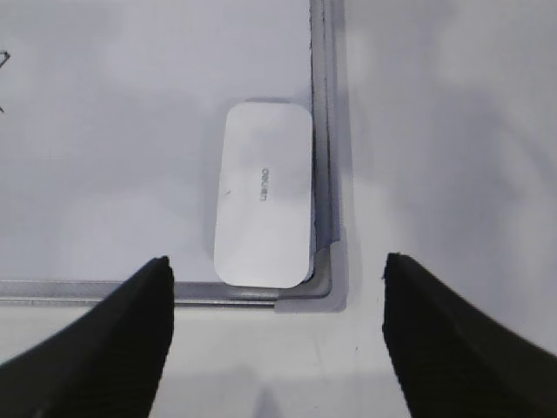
Looking through the camera, the eraser seen at 264,205 is about 10.9 in away.
From the lens, the surface at 451,394 is about 3.2 in away.
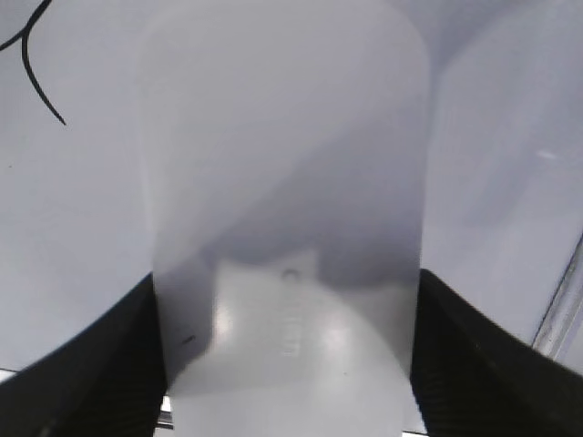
Looking through the camera, the surface at 174,320 is about 4.1 in away.
From the lens, the eraser seen at 283,181 is about 3.7 in away.
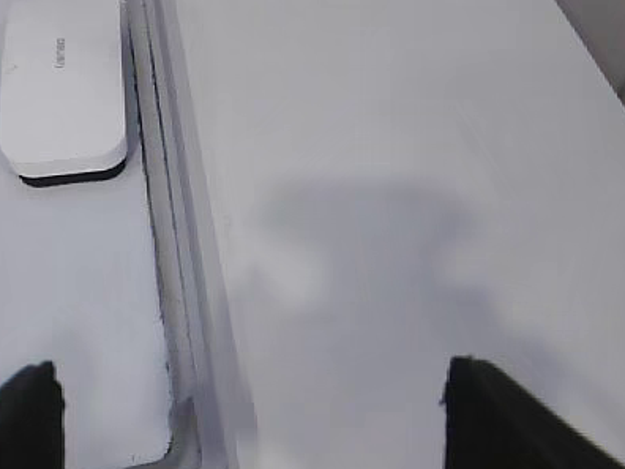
Looking through the camera, the surface at 403,127 is about 17.0 in away.
From the lens, the eraser seen at 62,87 is about 15.1 in away.
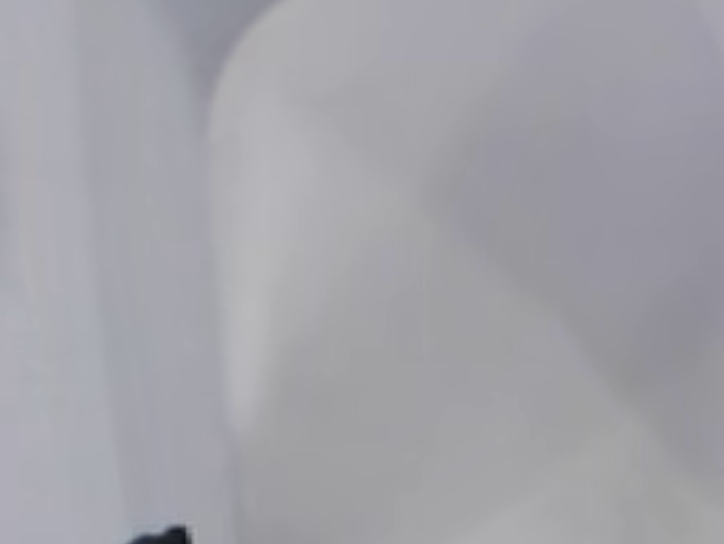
Looking through the camera, the eraser seen at 556,449 is about 5.0 in away.
From the lens, the surface at 573,525 is about 5.1 in away.
